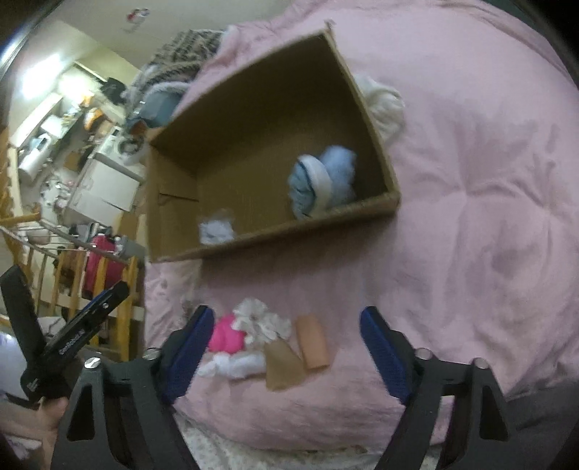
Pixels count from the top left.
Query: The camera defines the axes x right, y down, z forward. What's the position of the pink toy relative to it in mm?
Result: -67, 93, 222
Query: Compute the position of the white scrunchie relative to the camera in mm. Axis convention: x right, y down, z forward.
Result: -26, 69, 210
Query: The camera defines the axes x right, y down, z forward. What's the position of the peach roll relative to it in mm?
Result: 22, 81, 185
